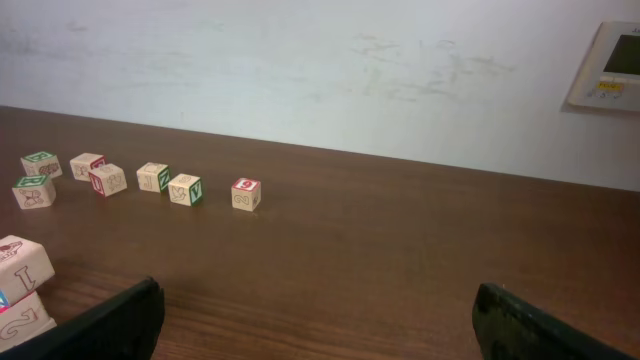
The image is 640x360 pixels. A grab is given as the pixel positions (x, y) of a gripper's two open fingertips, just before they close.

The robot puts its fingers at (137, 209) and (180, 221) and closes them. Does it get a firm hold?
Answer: No

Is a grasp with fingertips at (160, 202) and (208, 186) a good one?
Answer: Yes

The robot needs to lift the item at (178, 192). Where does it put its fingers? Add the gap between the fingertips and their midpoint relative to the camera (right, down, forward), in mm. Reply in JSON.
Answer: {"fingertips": [[167, 204], [204, 187]], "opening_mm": 60, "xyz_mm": [-176, 22, 438]}

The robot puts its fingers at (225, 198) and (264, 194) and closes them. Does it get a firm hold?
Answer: Yes

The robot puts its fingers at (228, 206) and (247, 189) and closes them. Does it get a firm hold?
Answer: Yes

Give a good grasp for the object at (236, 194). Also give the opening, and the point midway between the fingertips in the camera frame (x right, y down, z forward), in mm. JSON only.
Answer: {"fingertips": [[228, 195], [264, 203]], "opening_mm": 53, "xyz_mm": [-96, 28, 442]}

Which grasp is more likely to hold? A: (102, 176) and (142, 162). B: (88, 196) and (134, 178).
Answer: B

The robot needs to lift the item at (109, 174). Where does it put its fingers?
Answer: [[90, 192], [130, 181]]

